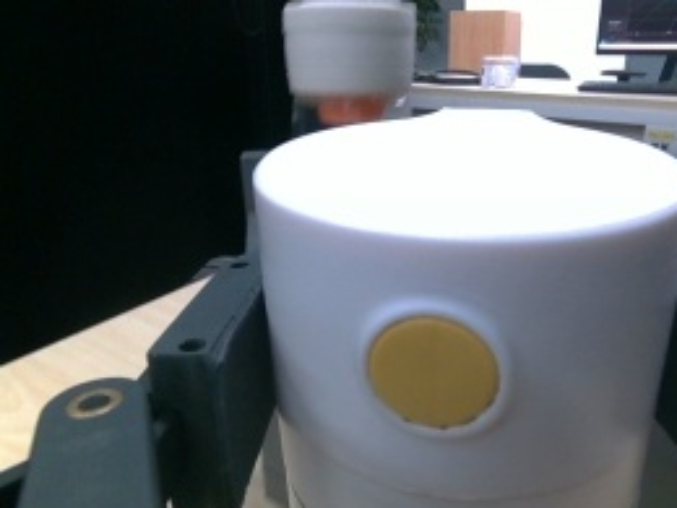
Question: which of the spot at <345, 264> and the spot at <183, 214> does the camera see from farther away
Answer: the spot at <183, 214>

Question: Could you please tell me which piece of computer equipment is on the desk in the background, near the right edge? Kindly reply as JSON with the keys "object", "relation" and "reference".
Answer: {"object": "monitor", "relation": "on", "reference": "desk"}

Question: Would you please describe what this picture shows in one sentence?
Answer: A large white cylindrical object with a yellowish circle on its side stands close to the camera beside dark gripper parts, with a smaller white object behind it and a desk with a monitor in the background.

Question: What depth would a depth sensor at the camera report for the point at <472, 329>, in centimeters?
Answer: 6.0 cm

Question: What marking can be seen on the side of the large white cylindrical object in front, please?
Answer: A round, yellowish-brown circle

